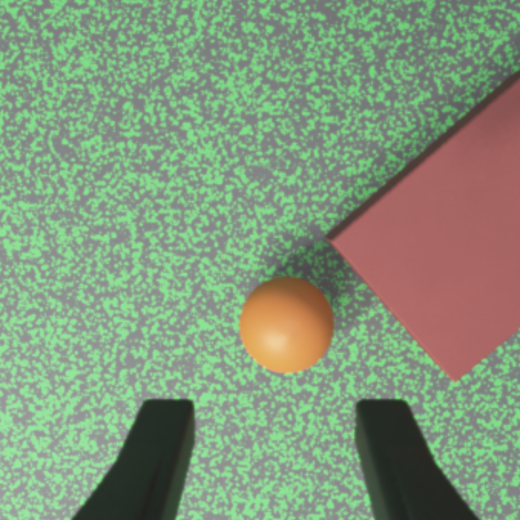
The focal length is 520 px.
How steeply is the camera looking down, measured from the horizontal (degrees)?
84
